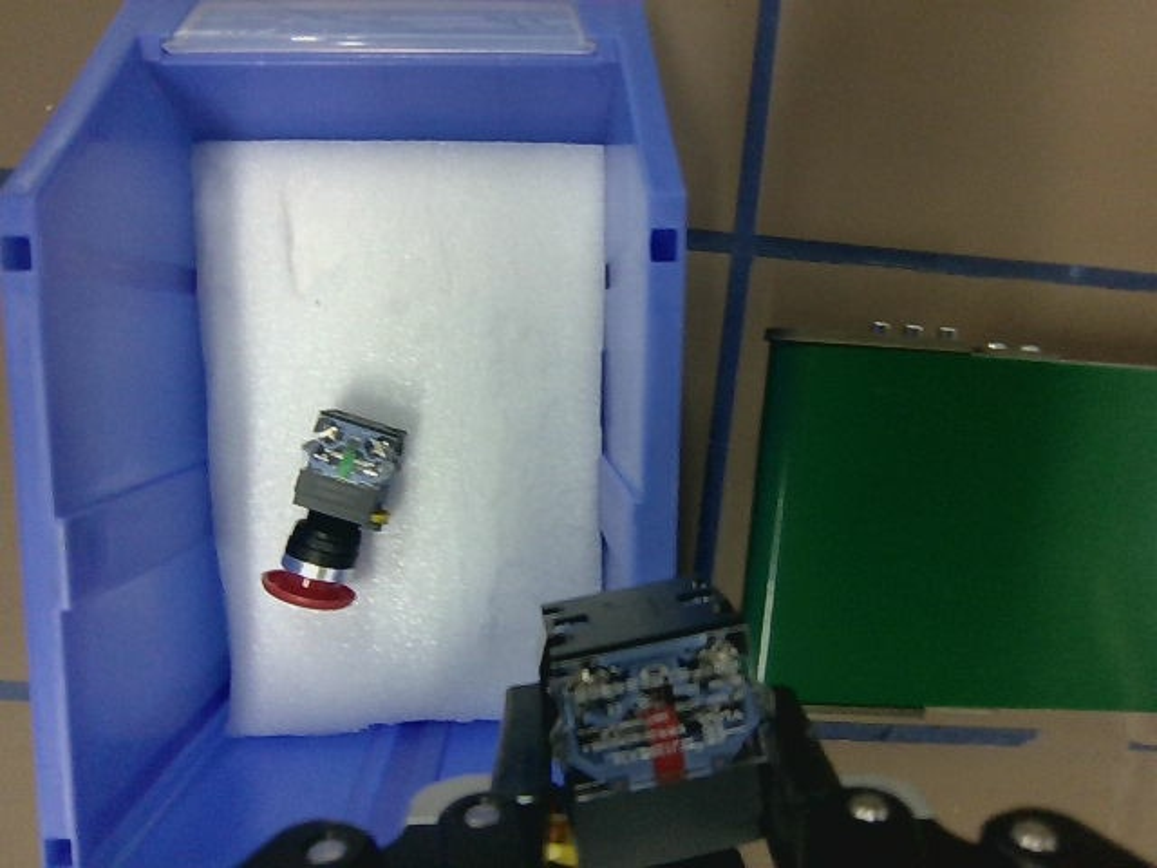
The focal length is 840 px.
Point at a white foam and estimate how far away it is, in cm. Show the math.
Position in the image: (407, 284)
Edges: (398, 143), (398, 720)
Apparent size = 720 - 143 = 577 px
Actual size: about 25.5 cm
Distance from the camera = focal length * actual size / apparent size = 840 * 25.5 / 577 = 37.1 cm
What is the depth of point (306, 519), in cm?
35.2
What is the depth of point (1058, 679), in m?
0.365
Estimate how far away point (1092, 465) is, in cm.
35.7
